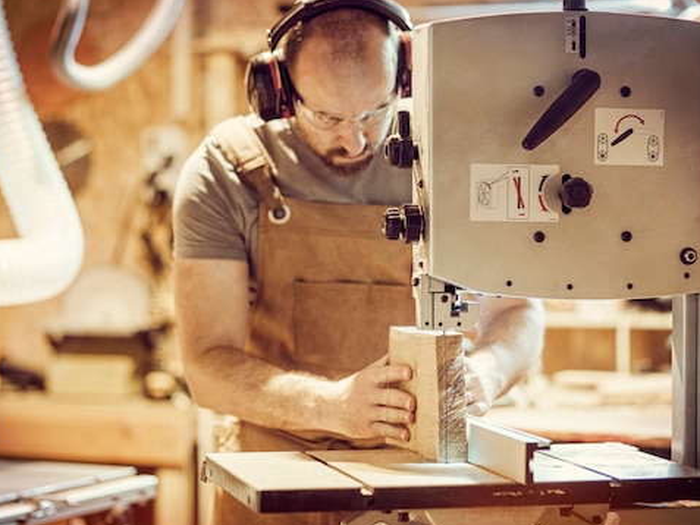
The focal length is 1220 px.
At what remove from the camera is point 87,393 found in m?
4.49

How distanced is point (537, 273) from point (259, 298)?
835mm

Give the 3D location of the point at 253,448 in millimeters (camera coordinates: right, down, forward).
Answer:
(-186, 357, 2336)

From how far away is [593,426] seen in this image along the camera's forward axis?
327 centimetres

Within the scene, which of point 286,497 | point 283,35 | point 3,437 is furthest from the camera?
point 3,437

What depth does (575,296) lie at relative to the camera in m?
1.71

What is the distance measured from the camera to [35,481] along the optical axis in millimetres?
2690

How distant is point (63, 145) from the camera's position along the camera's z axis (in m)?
5.10

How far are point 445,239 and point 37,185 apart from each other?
2023 mm

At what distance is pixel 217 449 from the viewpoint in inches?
96.8

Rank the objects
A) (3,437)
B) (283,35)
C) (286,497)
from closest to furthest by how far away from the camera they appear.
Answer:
(286,497) < (283,35) < (3,437)

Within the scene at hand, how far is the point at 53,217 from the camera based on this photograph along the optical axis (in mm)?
3467

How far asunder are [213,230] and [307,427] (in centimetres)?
46

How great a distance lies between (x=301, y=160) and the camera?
7.88 ft

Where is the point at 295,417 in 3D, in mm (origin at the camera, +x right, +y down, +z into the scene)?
(-92, 263, 2062)

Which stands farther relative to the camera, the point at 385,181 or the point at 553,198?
the point at 385,181

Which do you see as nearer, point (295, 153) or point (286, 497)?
point (286, 497)

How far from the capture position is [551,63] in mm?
1696

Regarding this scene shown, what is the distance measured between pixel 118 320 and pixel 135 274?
20 cm

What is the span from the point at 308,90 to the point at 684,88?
73cm

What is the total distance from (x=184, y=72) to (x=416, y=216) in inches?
134

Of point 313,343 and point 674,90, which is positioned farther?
point 313,343

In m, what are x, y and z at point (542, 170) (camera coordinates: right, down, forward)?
(0.27, -0.13, 1.70)
